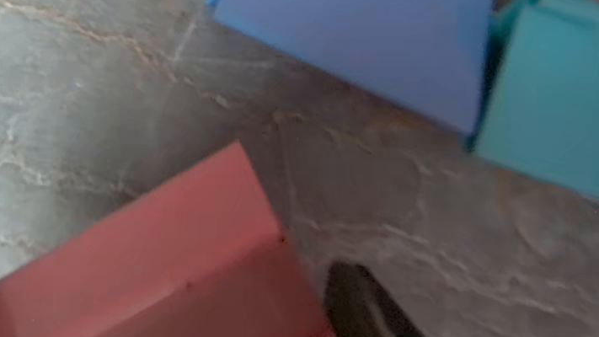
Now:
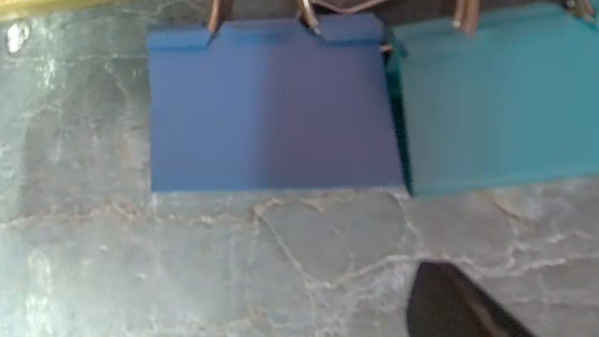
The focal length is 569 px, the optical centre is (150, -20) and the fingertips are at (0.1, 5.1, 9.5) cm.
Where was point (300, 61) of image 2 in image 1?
out of view
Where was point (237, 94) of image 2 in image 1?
out of view
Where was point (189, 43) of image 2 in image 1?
out of view
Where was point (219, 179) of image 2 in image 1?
[282, 40]
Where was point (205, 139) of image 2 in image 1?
out of view
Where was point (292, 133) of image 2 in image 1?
[372, 31]
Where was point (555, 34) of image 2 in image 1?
out of view
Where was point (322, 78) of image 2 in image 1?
out of view
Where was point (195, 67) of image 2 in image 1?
out of view
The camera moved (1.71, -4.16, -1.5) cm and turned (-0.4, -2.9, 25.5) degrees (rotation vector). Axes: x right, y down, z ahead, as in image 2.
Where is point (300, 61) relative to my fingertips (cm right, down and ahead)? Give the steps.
Same point in image 1: out of view, so can't triangulate
Depth by eye ≈ 12.3 cm
Right of the camera ≈ 3.2 cm
Down from the camera ≈ 1.6 cm
From the fingertips = (right, down, depth) − fingertips = (3.2, 1.6, 12.3) − (0.1, 5.1, 9.5) = (3.1, -3.5, 2.8) cm
If I closed now, would that point be between the fingertips? no
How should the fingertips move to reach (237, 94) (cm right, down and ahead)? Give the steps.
Same point in image 1: out of view, so can't triangulate
Depth by eye ≈ 12.2 cm
Right of the camera = (x − centre x) × depth / focal length = (237 − 150) × 12.2 / 569 = 1.9 cm
Down from the camera = (y − centre y) × depth / focal length = (94 − (-20)) × 12.2 / 569 = 2.4 cm
From the fingertips = (right, down, depth) − fingertips = (1.9, 2.4, 12.2) − (0.1, 5.1, 9.5) = (1.8, -2.7, 2.7) cm
If I closed now, would that point be between the fingertips? no
